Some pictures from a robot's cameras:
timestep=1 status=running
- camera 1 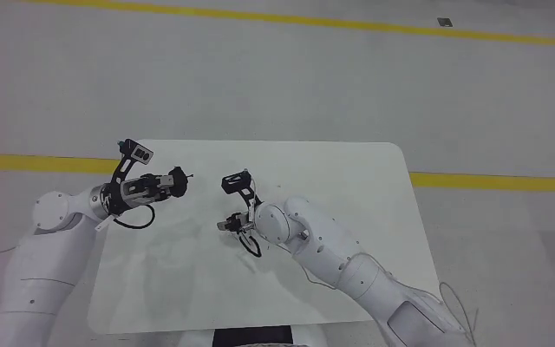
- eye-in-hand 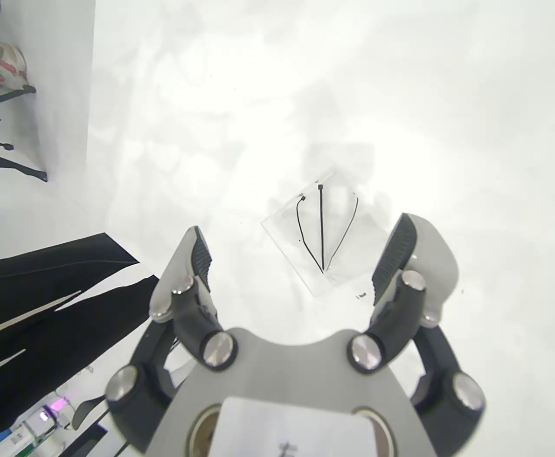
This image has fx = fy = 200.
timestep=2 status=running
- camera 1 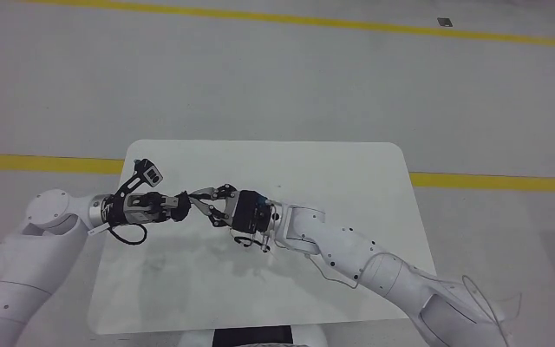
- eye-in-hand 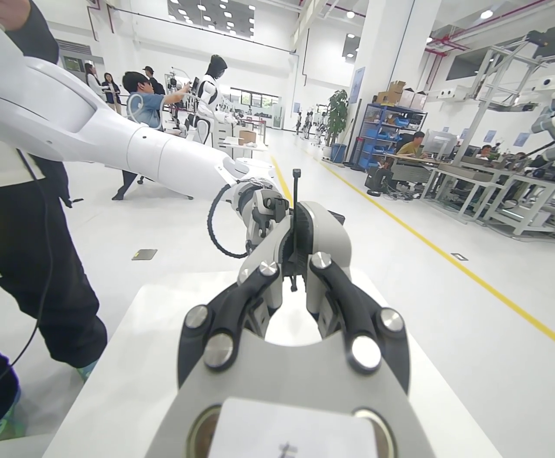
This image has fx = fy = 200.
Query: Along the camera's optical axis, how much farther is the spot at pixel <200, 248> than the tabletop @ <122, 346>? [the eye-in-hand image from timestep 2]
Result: 127.3 cm
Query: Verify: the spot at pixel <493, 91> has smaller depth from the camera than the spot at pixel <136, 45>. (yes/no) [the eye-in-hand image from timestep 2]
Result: Yes
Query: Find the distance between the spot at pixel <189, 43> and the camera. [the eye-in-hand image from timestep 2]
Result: 573.3 cm
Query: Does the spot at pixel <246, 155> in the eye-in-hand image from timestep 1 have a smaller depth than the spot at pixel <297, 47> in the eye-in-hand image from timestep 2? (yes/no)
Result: Yes
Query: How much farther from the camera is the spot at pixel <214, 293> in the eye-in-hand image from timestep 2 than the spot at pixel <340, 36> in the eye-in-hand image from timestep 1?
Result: 28.3 cm
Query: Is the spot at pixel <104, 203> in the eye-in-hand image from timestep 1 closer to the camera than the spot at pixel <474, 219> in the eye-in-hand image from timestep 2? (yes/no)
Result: Yes
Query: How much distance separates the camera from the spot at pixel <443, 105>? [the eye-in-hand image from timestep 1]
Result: 15.7 cm
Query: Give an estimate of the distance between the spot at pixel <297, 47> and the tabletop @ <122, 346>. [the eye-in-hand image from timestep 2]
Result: 809.4 cm
